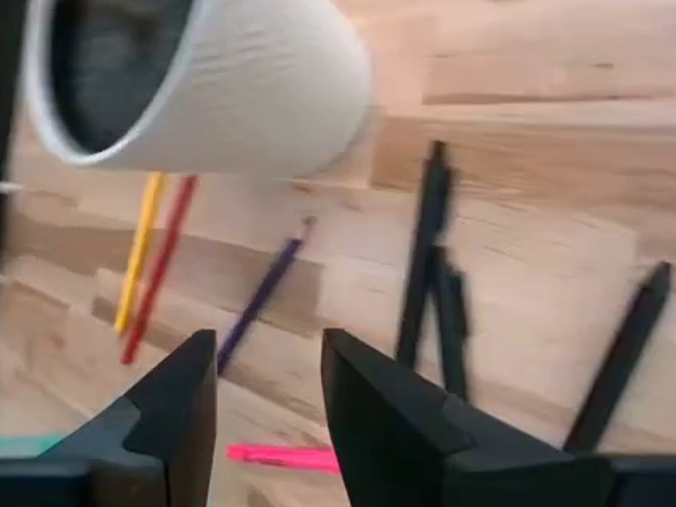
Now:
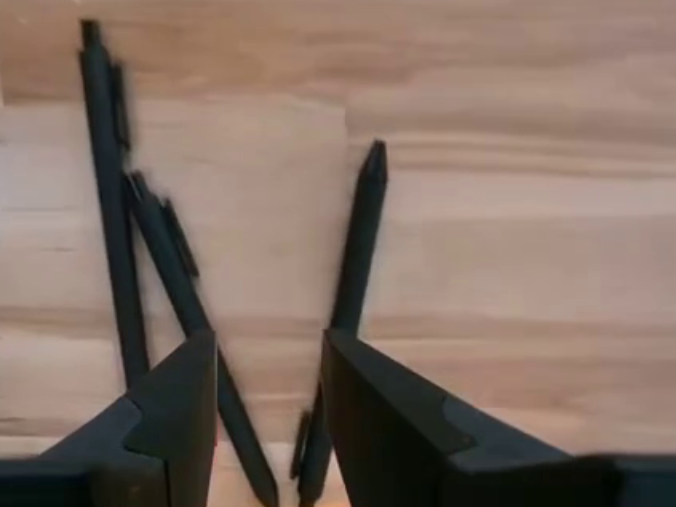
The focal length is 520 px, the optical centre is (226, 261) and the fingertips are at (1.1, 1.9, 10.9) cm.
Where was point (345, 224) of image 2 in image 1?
[616, 329]
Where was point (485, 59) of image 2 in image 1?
out of view
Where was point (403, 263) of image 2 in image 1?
[671, 382]
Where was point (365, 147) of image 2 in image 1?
[651, 267]
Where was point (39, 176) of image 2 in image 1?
[376, 238]
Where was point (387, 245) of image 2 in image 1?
[656, 360]
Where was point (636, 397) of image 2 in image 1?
out of view
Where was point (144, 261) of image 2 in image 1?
[430, 314]
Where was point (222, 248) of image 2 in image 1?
[496, 322]
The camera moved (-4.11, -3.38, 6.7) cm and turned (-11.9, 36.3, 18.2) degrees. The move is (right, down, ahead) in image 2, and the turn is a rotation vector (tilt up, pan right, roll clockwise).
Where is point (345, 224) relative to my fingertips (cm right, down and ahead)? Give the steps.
Match in image 1: (616, 329)
Lens distortion: small
With the camera's turn undone = (616, 329) rotated by (11.9, -36.3, -18.2) degrees = (222, 162)
Shift in x = 222 - 345 = -123 px
Pixels from centre = 222 - 226 = -4 px
Depth = (focal length · move right - pixels from centre · move ahead) / shift = (520 · (-4.11) - (-4) · 6.7) / (-123) = (-2137.2 - (-26.8)) / (-123) = -2110.4 / (-123) = 17.2 cm
Right of the camera = (x - centre x) · depth / focal length = (345 - 226) · 17.2 / 520 = 3.9 cm
Down from the camera = (y - centre y) · depth / focal length = (224 - 261) · 17.2 / 520 = -1.2 cm
Offset = (right, down, depth) - fingertips = (3.9, -1.2, 17.2) - (1.1, 1.9, 10.9) = (2.8, -3.1, 6.3) cm
Between the fingers? no
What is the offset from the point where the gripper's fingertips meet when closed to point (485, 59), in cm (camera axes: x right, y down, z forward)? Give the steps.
Match in image 1: out of view, so can't triangulate
Depth by eye ≈ 16.3 cm
Right of the camera = (x - centre x) · depth / focal length = (485 - 226) · 16.3 / 520 = 8.1 cm
Down from the camera = (y - centre y) · depth / focal length = (59 - 261) · 16.3 / 520 = -6.3 cm
Offset = (right, down, depth) - fingertips = (8.1, -6.3, 16.3) - (1.1, 1.9, 10.9) = (7.0, -8.2, 5.4) cm
Between the fingers? no
